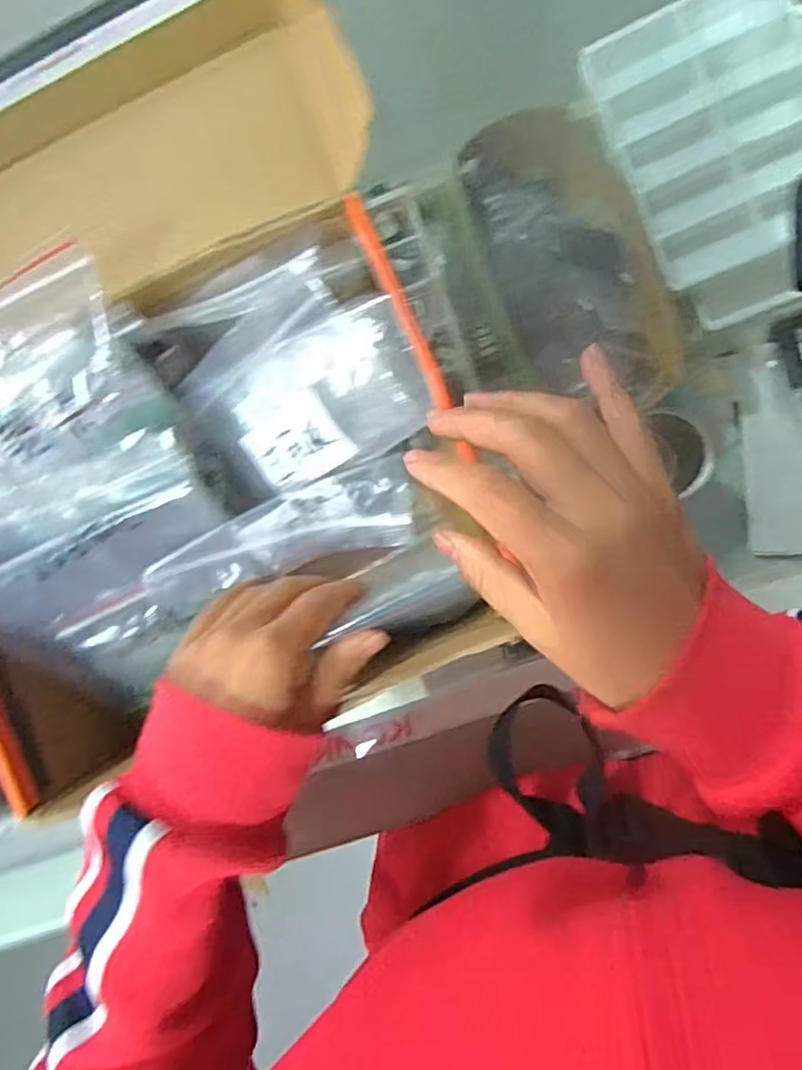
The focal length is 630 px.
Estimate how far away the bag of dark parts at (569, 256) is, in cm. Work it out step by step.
Edges: (535, 108), (644, 408)
Physical span ≈ 31.0 cm
Apparent span = √((644 - 535)² + (408 - 108)²) = 319 px
Distance = focal length · physical span / apparent span = 630 · 31.0 / 319 = 61.2 cm
